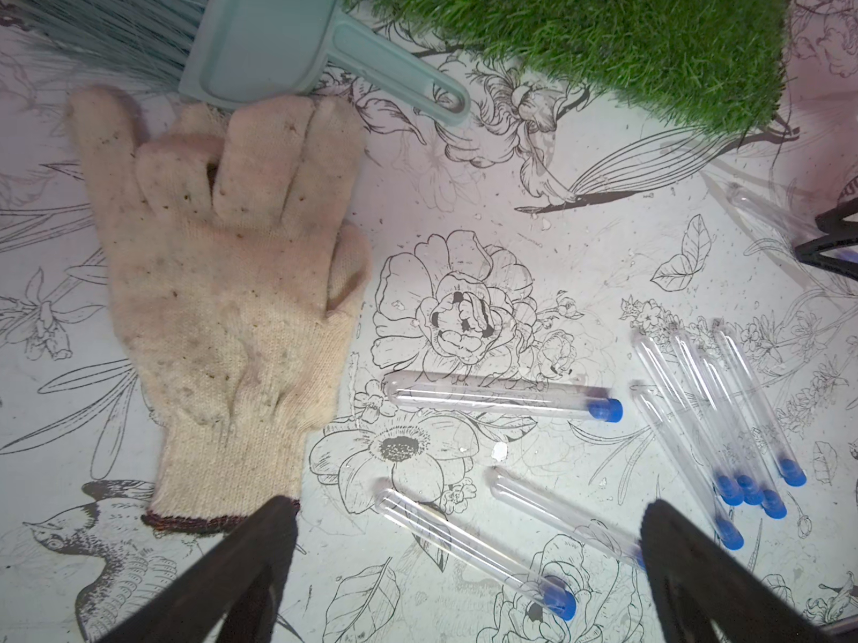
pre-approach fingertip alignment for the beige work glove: 12.0 cm left / 1.9 cm up
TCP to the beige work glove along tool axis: 10.1 cm
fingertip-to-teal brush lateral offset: 9.4 cm left
